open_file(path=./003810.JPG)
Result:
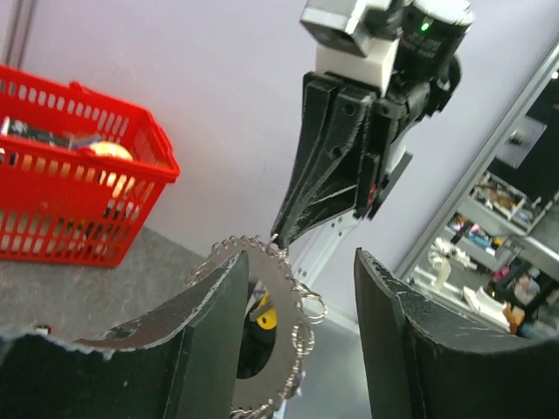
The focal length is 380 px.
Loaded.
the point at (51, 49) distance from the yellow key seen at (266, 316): 35 inches
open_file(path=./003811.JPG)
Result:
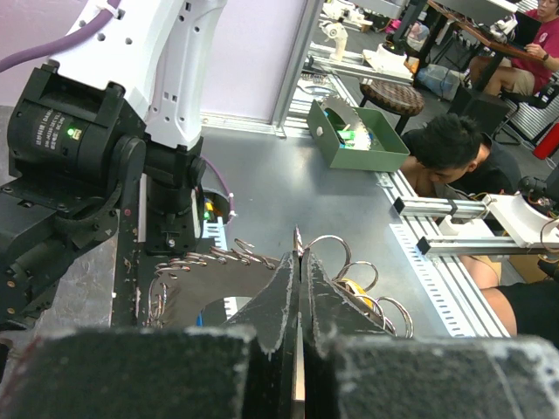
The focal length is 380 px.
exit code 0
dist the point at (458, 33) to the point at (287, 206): 158 inches
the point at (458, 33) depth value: 149 inches
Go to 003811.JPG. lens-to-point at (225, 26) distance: 29 inches
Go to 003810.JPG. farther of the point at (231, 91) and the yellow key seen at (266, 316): The point at (231, 91)
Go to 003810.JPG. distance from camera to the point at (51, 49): 35 inches
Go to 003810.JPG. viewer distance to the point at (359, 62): 10 inches
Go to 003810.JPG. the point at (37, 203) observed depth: 23 inches
